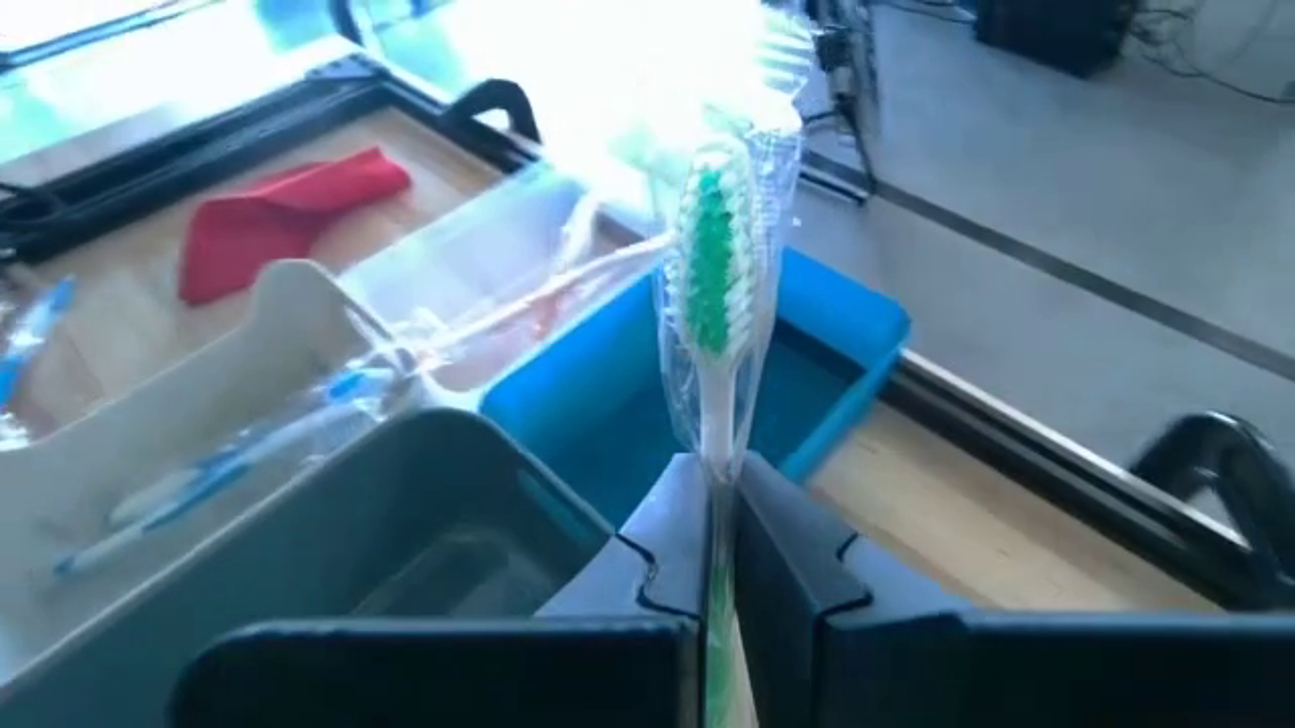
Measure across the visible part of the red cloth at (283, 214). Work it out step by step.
True size ≈ 16.2 cm
Edges: (181, 266), (391, 161)
Size in pixels = √((391 - 181)² + (266 - 161)²) = 235 px
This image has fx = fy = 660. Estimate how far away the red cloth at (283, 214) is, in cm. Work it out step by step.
Distance from the camera = focal length · true size / size in pixels = 660 · 16.2 / 235 = 45.5 cm
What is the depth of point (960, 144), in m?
2.116
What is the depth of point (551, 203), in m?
0.432
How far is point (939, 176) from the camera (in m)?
2.004
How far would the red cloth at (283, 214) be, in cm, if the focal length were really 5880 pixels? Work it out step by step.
Distance from the camera = focal length · true size / size in pixels = 5880 · 16.2 / 235 = 405.3 cm
